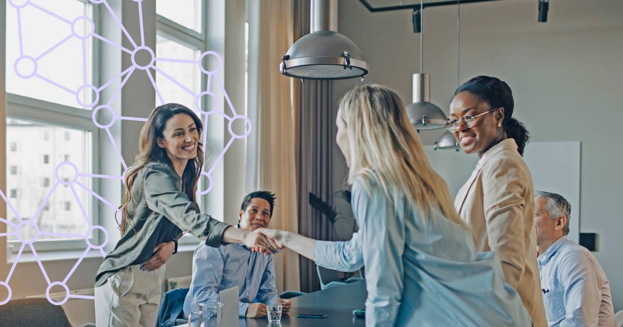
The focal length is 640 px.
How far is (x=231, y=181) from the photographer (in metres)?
5.60

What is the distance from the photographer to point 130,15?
440 centimetres

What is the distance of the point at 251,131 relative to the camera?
579 centimetres

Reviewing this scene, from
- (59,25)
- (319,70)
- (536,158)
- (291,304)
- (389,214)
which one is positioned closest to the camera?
(389,214)

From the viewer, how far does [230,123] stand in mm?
5418

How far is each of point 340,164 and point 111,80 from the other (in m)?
4.11

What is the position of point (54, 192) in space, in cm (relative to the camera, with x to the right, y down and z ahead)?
(-163, 18, 408)

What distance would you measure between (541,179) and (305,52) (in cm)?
493

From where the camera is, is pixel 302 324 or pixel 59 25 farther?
pixel 59 25

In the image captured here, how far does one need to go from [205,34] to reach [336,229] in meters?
3.14

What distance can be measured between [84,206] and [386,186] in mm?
3108

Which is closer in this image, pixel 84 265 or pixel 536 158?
pixel 84 265

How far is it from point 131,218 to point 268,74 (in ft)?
12.1

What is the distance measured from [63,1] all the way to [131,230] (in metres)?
2.45

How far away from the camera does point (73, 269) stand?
12.3 ft

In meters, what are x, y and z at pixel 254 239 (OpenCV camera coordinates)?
(-0.20, 0.27, 2.28)

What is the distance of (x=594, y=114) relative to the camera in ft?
22.3

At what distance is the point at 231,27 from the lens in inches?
221

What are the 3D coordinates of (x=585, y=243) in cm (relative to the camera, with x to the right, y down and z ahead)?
(287, 84, 673)

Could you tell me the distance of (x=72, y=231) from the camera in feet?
13.6

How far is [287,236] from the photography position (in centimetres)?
219

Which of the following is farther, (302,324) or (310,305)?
(310,305)

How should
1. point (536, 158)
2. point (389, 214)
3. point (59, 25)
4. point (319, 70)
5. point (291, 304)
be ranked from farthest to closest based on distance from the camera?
point (536, 158)
point (59, 25)
point (291, 304)
point (319, 70)
point (389, 214)
